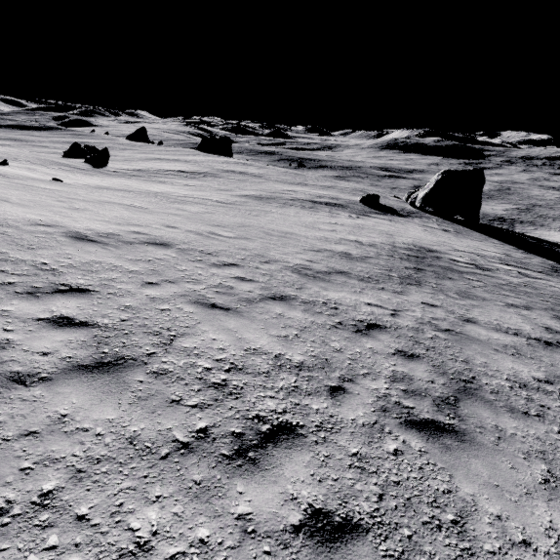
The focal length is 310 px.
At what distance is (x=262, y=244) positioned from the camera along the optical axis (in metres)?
12.4

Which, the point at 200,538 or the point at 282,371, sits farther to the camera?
the point at 282,371

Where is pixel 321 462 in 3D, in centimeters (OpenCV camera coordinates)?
(45, 199, 332)

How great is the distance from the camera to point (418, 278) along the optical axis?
12509mm

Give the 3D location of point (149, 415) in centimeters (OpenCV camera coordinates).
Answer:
(-139, 144, 327)

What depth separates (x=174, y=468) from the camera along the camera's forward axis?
2.81 m

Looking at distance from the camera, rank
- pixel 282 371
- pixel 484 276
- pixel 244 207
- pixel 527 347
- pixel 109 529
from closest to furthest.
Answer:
pixel 109 529
pixel 282 371
pixel 527 347
pixel 484 276
pixel 244 207

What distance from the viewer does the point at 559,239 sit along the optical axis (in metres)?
69.7

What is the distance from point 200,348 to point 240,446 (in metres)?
1.75

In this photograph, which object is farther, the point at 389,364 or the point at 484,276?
the point at 484,276

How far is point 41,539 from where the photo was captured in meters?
2.07

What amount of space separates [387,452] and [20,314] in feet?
17.0

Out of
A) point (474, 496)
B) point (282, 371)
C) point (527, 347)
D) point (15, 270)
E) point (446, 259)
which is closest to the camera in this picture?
point (474, 496)

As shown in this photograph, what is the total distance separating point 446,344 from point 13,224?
10.5 metres

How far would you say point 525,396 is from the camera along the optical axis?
5.94 metres

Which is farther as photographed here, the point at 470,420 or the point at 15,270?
the point at 15,270

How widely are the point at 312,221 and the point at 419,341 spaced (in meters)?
14.7

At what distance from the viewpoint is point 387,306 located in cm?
862

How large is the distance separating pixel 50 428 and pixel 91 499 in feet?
2.75

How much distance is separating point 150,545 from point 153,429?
1.05m

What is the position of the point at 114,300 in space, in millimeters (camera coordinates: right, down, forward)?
(-2798, 361, 5257)

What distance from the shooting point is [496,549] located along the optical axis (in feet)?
9.75

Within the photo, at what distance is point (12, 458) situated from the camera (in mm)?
2486
